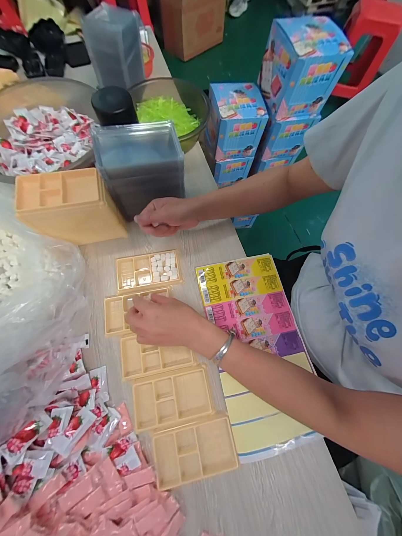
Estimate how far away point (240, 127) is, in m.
0.549
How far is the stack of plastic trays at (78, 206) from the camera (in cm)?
36.9
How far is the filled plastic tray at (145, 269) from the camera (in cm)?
39.7
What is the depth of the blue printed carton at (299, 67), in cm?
51.3
